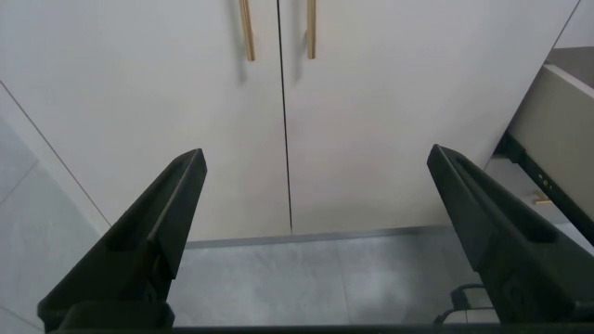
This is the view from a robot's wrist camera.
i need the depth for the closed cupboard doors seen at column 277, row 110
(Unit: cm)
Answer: Approximately 46.2 cm.
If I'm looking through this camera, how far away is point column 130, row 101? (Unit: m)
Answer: Approximately 0.436 m.
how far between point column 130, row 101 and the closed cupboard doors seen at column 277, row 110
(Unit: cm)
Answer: Approximately 21.2 cm.
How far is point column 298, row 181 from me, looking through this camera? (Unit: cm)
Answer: Approximately 56.9 cm.
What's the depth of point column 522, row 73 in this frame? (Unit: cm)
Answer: Approximately 45.0 cm.
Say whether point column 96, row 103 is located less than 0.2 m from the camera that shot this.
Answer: No.
